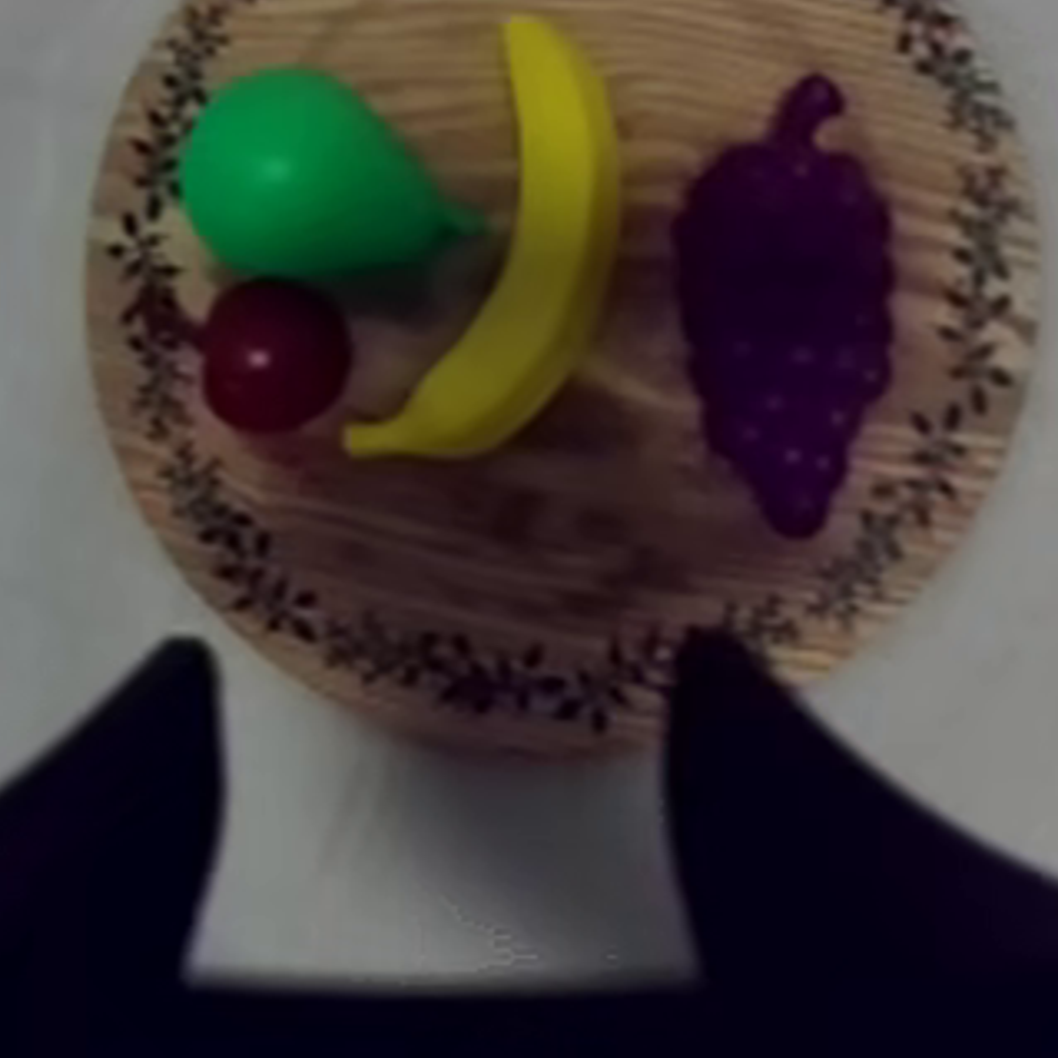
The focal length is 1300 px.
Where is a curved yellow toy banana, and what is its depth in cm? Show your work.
Pixel: (492, 379)
Edge pixels: (441, 454), (592, 69)
Apparent span = sqrt((592 - 441)^2 + (454 - 69)^2) = 414 px
Physical span: about 12.5 cm
Depth = focal length * physical span / apparent span = 1300 * 12.5 / 414 = 39.3 cm
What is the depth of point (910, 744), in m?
0.382
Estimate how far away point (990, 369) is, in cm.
37.3
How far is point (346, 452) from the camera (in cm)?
40.5
